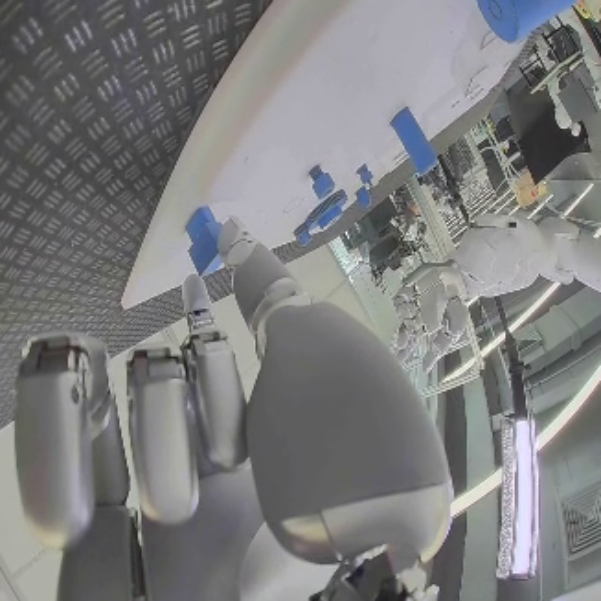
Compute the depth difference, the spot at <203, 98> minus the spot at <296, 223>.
-22.2 cm

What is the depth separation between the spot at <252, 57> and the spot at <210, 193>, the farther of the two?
5.1 cm

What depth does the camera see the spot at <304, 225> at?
31.0 cm

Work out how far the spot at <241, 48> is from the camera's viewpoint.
6.8 cm

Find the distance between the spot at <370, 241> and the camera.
187.1 cm

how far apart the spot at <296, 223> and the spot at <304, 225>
1.4 cm

